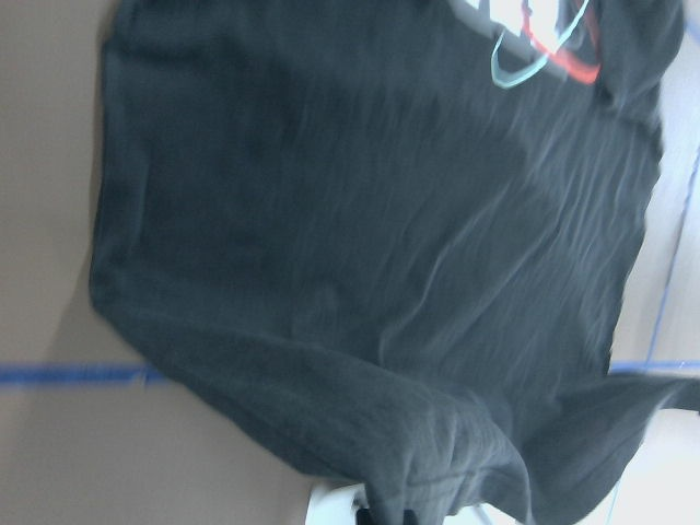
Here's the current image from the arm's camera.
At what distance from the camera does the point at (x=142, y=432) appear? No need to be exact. Around 27 centimetres.
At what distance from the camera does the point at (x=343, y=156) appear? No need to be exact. Around 31 centimetres.
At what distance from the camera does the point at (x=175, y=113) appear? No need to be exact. Around 25 centimetres.
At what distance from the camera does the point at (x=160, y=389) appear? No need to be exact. Around 28 centimetres.
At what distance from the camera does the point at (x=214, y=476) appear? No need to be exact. Around 30 centimetres.
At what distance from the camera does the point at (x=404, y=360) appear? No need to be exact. Around 38 centimetres.
